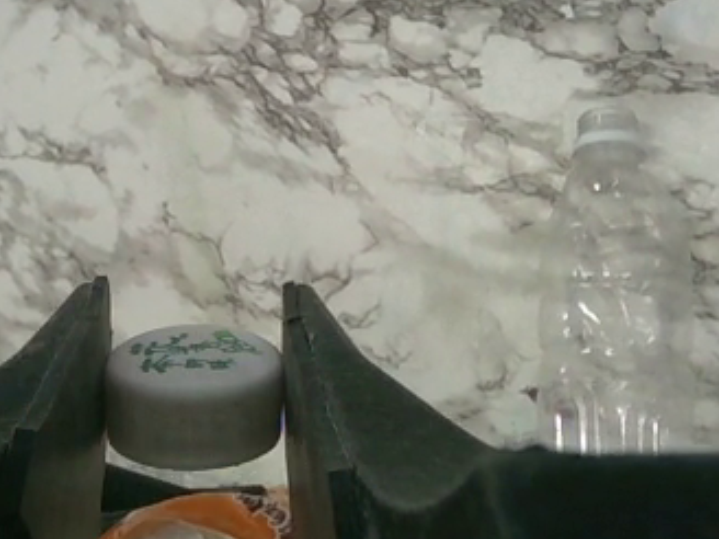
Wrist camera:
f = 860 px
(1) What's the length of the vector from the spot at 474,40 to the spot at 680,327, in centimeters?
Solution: As the crow flies, the spot at 474,40 to the spot at 680,327 is 18.1 cm.
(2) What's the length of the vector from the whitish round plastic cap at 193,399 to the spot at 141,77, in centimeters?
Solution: As the crow flies, the whitish round plastic cap at 193,399 to the spot at 141,77 is 50.4 cm.
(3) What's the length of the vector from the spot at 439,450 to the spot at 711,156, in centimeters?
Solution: As the crow flies, the spot at 439,450 to the spot at 711,156 is 38.1 cm.
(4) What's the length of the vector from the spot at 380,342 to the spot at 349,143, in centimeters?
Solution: As the crow flies, the spot at 380,342 to the spot at 349,143 is 11.7 cm.
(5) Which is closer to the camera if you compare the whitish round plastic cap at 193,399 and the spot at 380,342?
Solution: Between the whitish round plastic cap at 193,399 and the spot at 380,342, the one that comes first in depth is the whitish round plastic cap at 193,399.
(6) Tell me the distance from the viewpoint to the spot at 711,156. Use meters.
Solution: The z-distance from the camera to the spot at 711,156 is 0.422 m.
